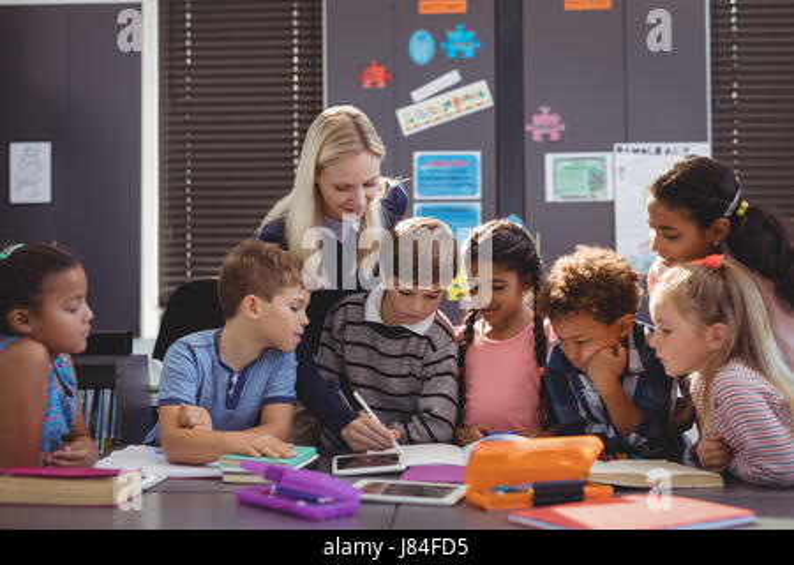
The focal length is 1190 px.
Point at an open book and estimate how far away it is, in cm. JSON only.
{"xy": [651, 474], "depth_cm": 229.3}
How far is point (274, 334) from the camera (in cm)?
284.5
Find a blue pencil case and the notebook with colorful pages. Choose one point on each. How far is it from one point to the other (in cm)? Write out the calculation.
Blue pencil case: pixel (300, 491), depth ≈ 206.2 cm
Notebook with colorful pages: pixel (636, 514), depth ≈ 196.9 cm
Gap across the image ≈ 56.5 cm
Depth gap = 206.2 - 196.9 = 9.3 cm
Total distance = √(gap across the image² + depth gap²) = √(56.5² + 9.3²) = 57.3 cm
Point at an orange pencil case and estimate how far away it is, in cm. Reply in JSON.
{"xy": [528, 468], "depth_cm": 213.8}
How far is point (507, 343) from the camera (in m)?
3.046
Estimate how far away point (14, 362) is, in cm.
238.6
